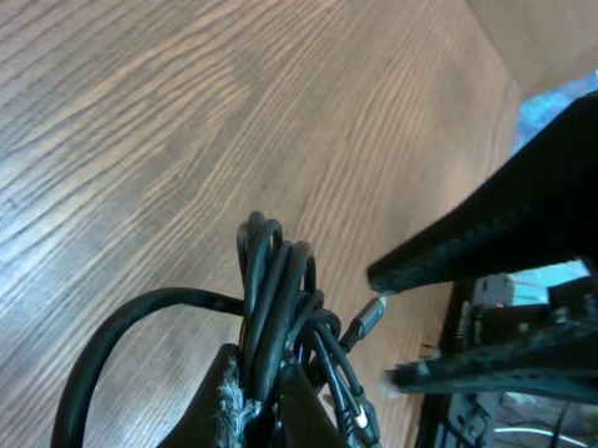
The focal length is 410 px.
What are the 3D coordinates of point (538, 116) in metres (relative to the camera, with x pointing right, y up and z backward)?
(0.458, 0.207, -0.812)

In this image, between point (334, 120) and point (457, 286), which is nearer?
point (334, 120)

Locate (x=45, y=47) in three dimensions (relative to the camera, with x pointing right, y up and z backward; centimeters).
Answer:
(-15.1, 10.5, -22.8)

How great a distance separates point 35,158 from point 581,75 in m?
0.85

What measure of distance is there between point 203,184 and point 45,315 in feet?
0.42

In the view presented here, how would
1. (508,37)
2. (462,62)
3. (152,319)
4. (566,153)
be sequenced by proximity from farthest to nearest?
(508,37)
(462,62)
(152,319)
(566,153)

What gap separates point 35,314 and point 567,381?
0.723ft

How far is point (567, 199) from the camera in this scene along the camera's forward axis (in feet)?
0.38

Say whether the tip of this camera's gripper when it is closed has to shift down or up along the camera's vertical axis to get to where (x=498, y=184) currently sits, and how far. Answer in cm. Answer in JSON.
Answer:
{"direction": "up", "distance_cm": 4.5}

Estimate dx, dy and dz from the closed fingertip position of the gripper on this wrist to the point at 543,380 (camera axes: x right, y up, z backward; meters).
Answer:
(0.077, -0.010, -0.023)

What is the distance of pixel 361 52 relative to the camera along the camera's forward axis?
45.3 centimetres

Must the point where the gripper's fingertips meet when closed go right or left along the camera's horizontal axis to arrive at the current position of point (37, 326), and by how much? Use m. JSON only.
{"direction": "left", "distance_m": 0.122}

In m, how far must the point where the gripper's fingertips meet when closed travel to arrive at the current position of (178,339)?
0.16

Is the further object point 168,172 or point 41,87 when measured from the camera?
point 168,172

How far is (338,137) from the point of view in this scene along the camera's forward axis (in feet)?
1.27

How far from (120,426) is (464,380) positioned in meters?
0.18

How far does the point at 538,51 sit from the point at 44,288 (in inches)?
32.68

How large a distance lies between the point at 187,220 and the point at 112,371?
0.331 feet

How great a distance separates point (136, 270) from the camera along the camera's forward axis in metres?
0.23

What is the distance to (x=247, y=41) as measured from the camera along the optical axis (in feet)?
1.12

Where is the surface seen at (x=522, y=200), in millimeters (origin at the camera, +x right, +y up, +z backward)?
(59, 6, -111)

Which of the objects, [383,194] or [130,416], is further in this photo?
[383,194]

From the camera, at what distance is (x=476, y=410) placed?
0.38 meters

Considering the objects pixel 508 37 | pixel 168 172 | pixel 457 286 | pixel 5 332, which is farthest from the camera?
pixel 508 37

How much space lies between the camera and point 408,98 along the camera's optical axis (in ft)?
1.61

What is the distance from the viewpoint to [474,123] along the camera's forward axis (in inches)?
23.66

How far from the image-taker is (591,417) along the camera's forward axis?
1.33 metres
